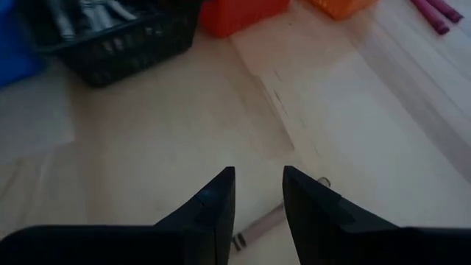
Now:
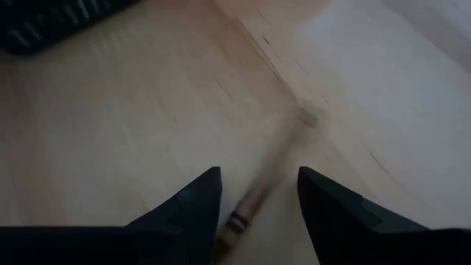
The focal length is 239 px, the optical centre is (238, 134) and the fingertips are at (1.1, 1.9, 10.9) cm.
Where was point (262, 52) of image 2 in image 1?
[273, 105]
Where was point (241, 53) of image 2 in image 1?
[257, 104]
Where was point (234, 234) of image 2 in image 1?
[235, 249]
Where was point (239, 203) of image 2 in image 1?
[245, 229]
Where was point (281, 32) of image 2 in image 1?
[290, 90]
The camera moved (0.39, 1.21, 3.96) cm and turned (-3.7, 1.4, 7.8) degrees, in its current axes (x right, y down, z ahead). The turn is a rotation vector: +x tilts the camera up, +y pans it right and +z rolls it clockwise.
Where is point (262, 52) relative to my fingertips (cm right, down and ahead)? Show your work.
Match in image 1: (273, 105)
Lens distortion: small
Without the rotation = (273, 105) rotated by (3.7, -1.4, -7.8) degrees = (262, 85)
Shift in y = 85 - 52 = 33 px
Pixels from centre = 85 - 134 = -49 px
Depth = (focal length * move down - pixels from centre * move ahead) / shift = (239 * 1.21 - (-49) * 3.96) / 33 = (289.19 - (-194.04)) / 33 = 483.23 / 33 = 14.6 cm
Right of the camera = (x - centre x) * depth / focal length = (262 - 238) * 14.6 / 239 = 1.5 cm
Down from the camera = (y - centre y) * depth / focal length = (52 - 134) * 14.6 / 239 = -5.0 cm
From the fingertips = (right, down, depth) - fingertips = (1.5, -5.0, 14.6) - (1.1, 1.9, 10.9) = (0.4, -6.9, 3.7) cm
Is that point where the fingertips would close? no
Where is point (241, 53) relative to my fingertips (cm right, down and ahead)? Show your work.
Match in image 1: (257, 104)
Lens distortion: small
Without the rotation = (257, 104) rotated by (3.7, -1.4, -7.8) degrees = (246, 86)
Shift in y = 86 - 53 = 33 px
Pixels from centre = 86 - 134 = -48 px
Depth = (focal length * move down - pixels from centre * move ahead) / shift = (239 * 1.21 - (-48) * 3.96) / 33 = (289.19 - (-190.08)) / 33 = 479.27 / 33 = 14.5 cm
Right of the camera = (x - centre x) * depth / focal length = (241 - 238) * 14.5 / 239 = 0.2 cm
Down from the camera = (y - centre y) * depth / focal length = (53 - 134) * 14.5 / 239 = -4.9 cm
From the fingertips = (right, down, depth) - fingertips = (0.2, -4.9, 14.5) - (1.1, 1.9, 10.9) = (-0.9, -6.8, 3.6) cm
Is that point where the fingertips would close? no
